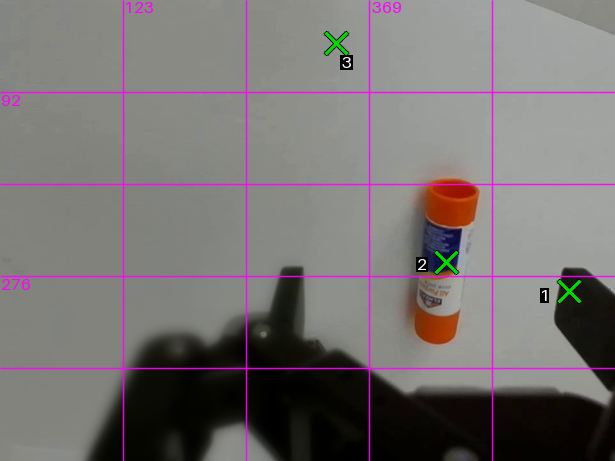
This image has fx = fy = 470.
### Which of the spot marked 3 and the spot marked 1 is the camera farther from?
spot marked 3

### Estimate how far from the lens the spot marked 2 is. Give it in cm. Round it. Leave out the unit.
26

